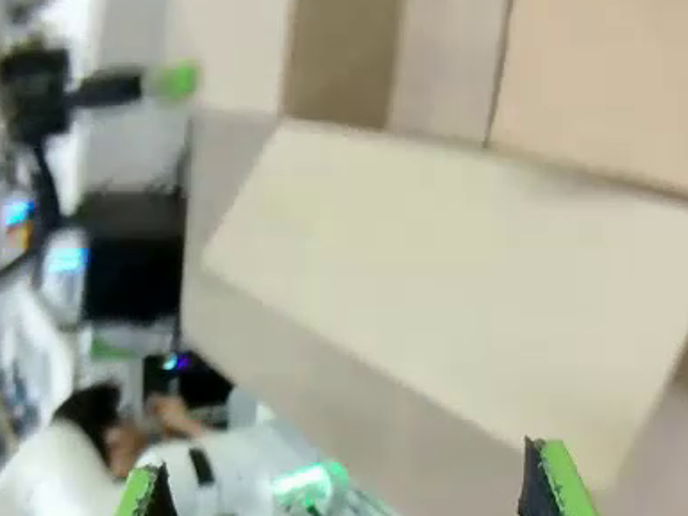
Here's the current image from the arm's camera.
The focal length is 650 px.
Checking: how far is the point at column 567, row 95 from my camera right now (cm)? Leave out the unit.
27.5
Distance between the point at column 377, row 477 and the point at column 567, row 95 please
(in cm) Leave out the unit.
38.5
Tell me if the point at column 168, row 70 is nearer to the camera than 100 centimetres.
Yes.
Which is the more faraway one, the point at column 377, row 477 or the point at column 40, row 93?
point at column 377, row 477
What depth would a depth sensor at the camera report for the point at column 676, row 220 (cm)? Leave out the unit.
24.2
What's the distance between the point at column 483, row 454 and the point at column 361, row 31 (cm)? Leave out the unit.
33.5
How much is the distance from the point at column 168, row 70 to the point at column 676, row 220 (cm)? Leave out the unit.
41.7
